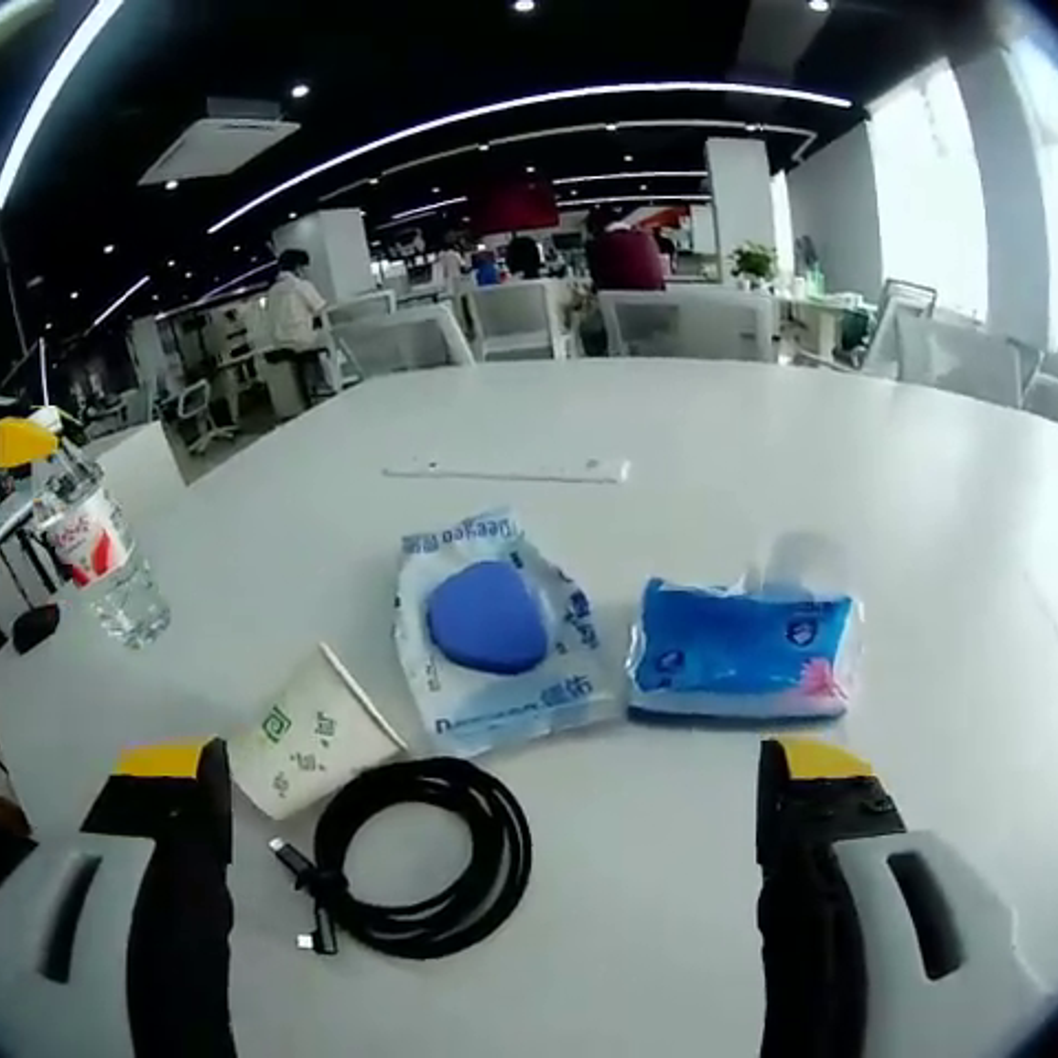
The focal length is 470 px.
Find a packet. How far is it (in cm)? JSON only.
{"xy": [505, 706], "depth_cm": 25.7}
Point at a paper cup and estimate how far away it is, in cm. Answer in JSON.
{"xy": [307, 739], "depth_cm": 20.6}
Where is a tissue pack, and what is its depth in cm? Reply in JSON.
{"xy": [741, 646], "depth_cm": 23.5}
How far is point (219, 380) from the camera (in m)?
4.109
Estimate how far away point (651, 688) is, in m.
0.235
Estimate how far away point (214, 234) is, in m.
4.287
